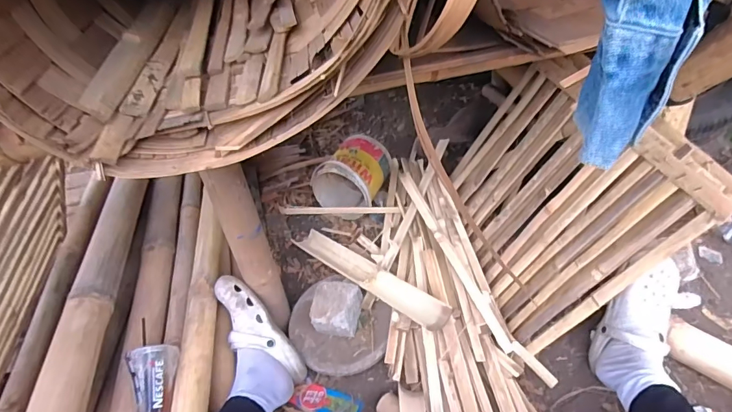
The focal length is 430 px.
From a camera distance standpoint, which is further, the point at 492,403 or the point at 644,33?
the point at 492,403

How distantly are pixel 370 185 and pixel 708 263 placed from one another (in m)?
0.839

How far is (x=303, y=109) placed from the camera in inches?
18.87

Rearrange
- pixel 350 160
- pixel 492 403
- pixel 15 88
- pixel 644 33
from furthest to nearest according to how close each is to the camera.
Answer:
pixel 350 160 > pixel 492 403 > pixel 15 88 > pixel 644 33

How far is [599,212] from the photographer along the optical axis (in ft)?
2.589

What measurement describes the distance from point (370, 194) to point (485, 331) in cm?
49.2

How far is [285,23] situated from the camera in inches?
22.83

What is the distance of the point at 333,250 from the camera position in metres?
1.138

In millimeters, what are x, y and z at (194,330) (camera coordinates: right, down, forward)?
(-333, 241, 842)

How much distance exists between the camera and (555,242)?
2.779 ft

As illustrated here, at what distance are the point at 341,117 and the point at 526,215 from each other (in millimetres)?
940

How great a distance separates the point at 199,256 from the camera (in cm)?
99.8

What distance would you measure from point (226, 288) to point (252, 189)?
52.2 cm

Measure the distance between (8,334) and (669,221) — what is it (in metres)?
1.240

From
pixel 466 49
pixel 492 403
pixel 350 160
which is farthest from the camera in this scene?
pixel 350 160

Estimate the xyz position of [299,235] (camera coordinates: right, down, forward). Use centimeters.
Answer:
(-19.0, 8.5, 124.0)

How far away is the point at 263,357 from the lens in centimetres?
86.0

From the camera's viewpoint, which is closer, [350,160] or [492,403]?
[492,403]

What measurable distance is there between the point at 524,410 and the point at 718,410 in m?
0.359

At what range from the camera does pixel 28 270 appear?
37.20 inches

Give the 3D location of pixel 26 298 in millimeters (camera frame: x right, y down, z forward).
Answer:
(-736, 201, 945)

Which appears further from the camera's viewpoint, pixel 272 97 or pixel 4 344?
pixel 4 344

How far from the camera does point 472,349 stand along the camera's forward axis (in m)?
0.880
